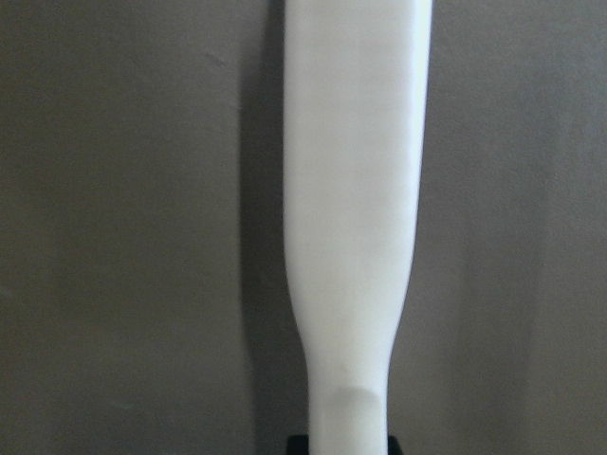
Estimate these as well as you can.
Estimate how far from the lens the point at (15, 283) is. 19 centimeters
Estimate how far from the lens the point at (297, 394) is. 20 centimeters
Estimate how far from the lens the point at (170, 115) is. 18 centimeters
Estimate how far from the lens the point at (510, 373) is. 20 centimeters
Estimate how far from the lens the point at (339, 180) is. 14 centimeters
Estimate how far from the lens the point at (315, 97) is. 14 centimeters
